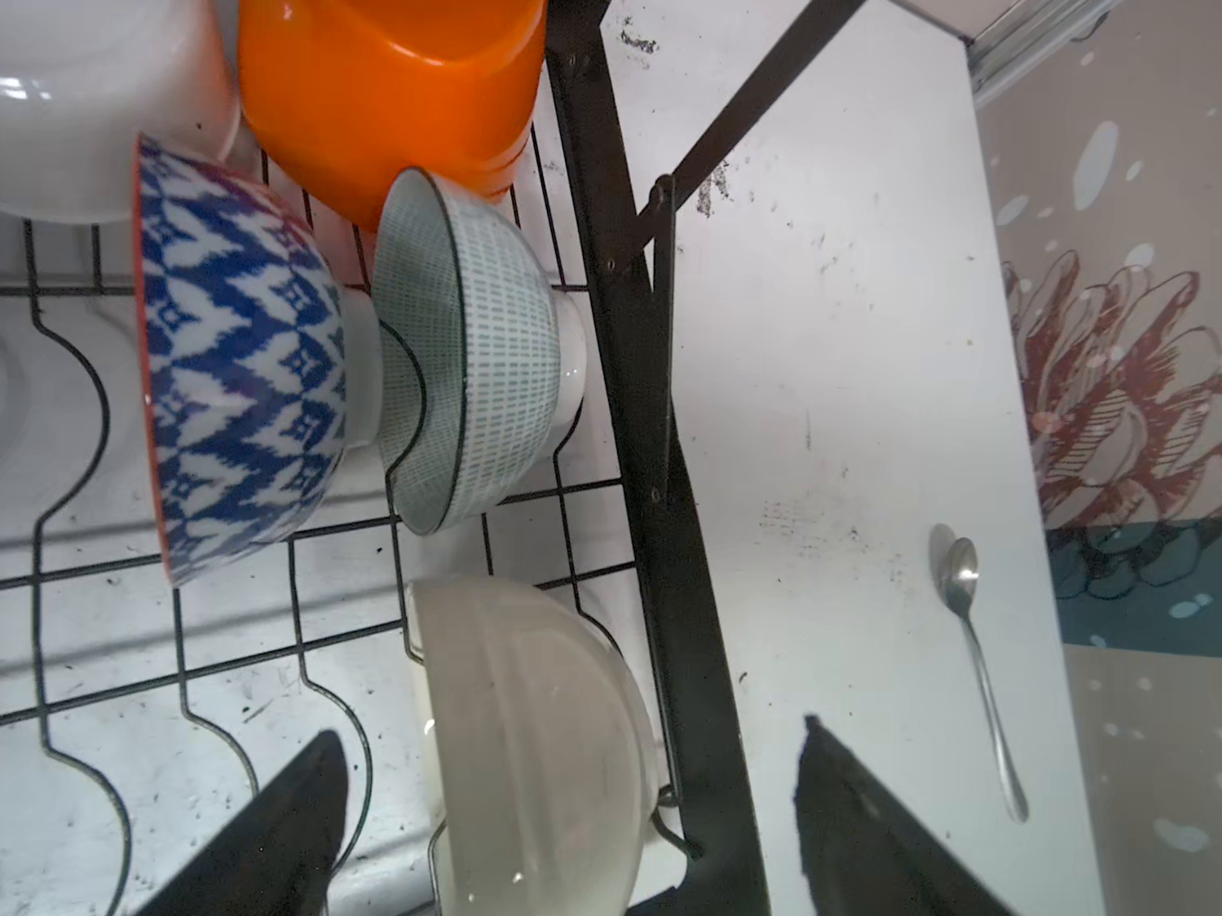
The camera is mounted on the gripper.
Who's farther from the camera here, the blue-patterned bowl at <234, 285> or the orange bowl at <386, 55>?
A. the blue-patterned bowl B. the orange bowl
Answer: B
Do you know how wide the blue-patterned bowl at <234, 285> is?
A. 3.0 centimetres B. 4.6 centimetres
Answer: B
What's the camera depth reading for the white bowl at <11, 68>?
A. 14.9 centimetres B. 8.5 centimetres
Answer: A
